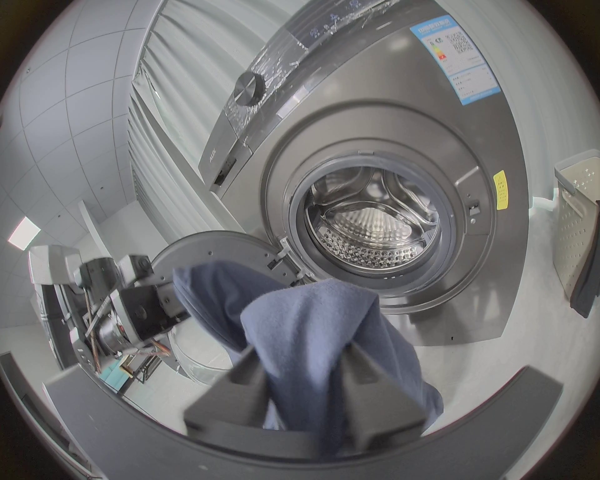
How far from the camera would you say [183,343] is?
11.78 inches

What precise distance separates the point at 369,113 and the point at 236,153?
0.842ft

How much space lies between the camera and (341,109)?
18.0 centimetres

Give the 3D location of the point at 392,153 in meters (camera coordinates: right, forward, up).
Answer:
(0.126, 0.189, 0.118)

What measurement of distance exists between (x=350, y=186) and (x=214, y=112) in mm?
1032

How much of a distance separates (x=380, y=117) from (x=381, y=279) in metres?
0.358

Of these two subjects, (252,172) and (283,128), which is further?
(252,172)

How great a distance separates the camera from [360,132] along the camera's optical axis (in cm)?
19.3

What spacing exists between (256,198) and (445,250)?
39.1 cm

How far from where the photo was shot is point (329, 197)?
613 mm

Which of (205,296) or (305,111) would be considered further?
(305,111)

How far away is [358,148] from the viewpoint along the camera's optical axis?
0.685ft

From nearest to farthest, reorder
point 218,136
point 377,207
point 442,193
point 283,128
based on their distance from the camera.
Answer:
point 442,193 < point 283,128 < point 218,136 < point 377,207

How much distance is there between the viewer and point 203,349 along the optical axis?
32.9 cm

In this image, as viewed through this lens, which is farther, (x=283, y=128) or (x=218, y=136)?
(x=218, y=136)

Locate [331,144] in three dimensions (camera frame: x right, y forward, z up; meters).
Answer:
(0.047, 0.224, 0.144)

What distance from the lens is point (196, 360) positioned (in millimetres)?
314

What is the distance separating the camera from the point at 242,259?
36.3 centimetres

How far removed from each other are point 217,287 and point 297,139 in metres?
0.243

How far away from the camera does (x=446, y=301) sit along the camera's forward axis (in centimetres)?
26.0

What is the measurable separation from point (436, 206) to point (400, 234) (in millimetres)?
389

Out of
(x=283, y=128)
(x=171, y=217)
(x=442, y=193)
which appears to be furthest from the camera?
(x=171, y=217)

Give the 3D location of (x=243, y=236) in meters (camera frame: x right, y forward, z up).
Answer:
(-0.136, 0.372, 0.007)
